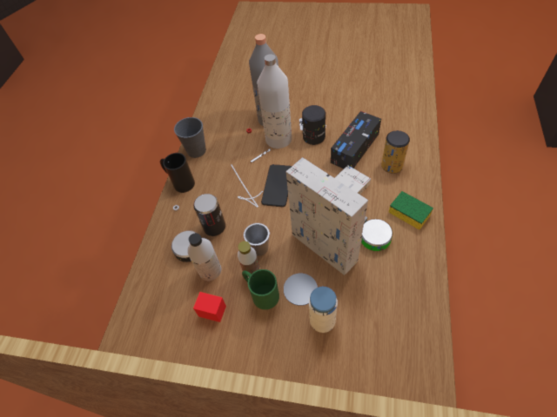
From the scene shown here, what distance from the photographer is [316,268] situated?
1093 mm

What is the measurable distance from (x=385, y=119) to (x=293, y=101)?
1.072 feet

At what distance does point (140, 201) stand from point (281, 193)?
1.091 m

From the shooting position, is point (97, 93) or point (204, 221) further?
point (97, 93)

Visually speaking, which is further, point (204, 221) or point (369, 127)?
point (369, 127)

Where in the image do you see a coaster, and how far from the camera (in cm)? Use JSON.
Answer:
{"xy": [299, 288], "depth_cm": 105.9}

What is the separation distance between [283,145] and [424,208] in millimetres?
484

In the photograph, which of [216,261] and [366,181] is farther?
[366,181]

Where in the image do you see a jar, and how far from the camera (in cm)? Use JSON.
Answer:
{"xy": [323, 309], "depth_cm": 88.1}

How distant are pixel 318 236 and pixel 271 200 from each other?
244 millimetres

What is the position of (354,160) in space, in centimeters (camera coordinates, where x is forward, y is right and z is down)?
(124.3, 22.9, -14.5)

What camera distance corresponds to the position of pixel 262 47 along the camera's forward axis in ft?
3.895

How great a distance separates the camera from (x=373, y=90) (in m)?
1.471

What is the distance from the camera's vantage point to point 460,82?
2380 mm

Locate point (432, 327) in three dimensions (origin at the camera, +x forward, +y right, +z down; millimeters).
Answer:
(981, 367, 282)

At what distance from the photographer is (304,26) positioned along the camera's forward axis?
5.685 feet

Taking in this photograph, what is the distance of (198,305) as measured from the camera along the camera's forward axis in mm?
999

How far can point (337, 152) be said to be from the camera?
1236 millimetres

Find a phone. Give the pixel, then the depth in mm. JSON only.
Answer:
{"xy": [276, 186], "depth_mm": 1249}

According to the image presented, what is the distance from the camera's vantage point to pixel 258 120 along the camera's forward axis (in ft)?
4.628

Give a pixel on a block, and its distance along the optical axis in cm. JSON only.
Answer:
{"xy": [210, 307], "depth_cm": 99.4}
